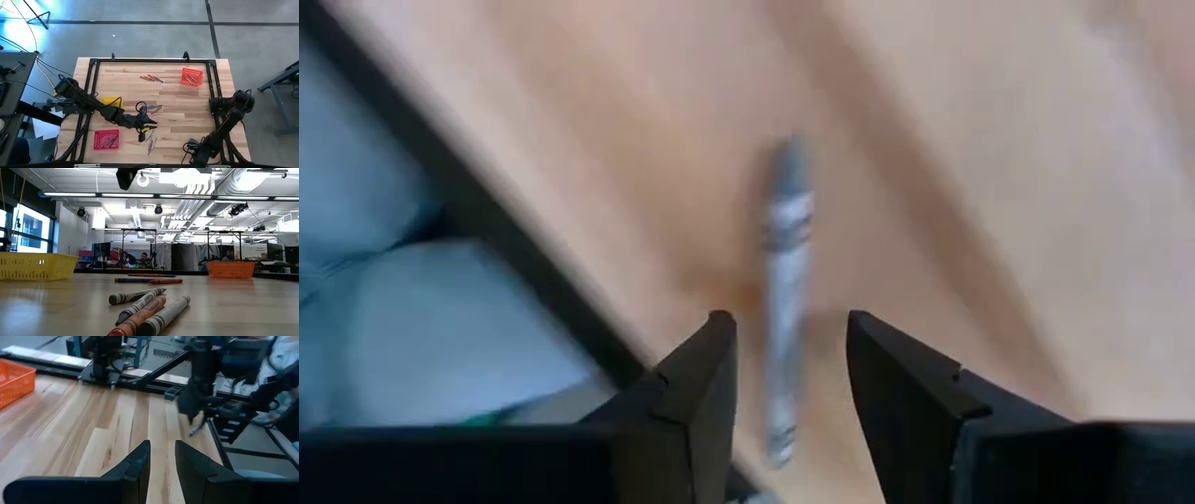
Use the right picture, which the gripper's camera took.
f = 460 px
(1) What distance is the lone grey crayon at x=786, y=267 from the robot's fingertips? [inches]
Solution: 0.6in.
